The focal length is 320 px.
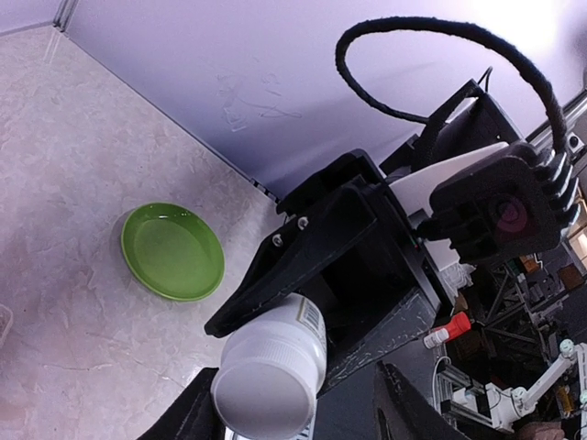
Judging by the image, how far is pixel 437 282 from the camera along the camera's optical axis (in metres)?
0.150

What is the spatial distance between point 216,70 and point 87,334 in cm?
54.7

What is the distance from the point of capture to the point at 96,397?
0.242 m

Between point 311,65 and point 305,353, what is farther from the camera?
point 311,65

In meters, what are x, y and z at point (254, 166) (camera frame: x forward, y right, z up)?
(0.729, -0.091, 0.124)

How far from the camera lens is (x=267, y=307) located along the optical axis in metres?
0.106

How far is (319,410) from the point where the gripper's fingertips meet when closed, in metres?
0.388

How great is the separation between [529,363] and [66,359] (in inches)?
140.01

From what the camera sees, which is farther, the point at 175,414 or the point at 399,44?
the point at 399,44

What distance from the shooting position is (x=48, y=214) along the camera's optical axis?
31.3cm

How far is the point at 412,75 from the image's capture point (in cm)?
56.0

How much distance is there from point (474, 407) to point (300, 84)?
3.062 feet

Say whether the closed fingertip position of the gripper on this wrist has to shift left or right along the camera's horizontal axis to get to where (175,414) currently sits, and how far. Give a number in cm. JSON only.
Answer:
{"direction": "left", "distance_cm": 3.0}

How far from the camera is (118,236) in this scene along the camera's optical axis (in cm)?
37.2

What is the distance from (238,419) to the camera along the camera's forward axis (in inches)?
2.93

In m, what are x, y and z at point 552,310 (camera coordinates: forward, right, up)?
(2.484, 2.631, -0.913)

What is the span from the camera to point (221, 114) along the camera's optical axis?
66.6cm

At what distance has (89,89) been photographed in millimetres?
477

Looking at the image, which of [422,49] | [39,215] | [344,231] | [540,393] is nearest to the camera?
[344,231]

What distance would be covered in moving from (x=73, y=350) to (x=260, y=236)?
367 millimetres

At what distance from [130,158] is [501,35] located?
71.5 centimetres

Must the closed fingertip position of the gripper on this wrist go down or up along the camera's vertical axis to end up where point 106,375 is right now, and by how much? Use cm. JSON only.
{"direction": "down", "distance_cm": 10.6}

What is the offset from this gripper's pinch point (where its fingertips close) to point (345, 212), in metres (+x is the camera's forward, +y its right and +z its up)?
(0.032, 0.019, 0.054)

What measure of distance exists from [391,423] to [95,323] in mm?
324

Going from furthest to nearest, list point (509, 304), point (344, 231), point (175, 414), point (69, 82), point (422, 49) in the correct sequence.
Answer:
point (509, 304) > point (422, 49) > point (69, 82) > point (344, 231) > point (175, 414)

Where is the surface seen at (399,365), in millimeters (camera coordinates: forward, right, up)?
(602, 217, -299)
